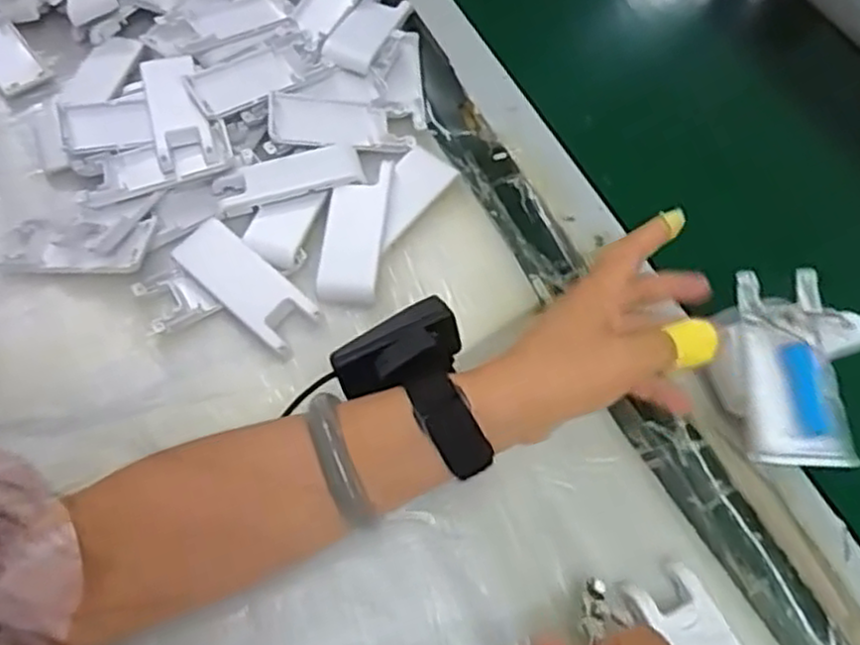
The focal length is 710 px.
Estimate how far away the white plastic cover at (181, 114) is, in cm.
50.0
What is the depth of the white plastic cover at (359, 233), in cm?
46.3
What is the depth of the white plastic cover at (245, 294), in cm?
45.0
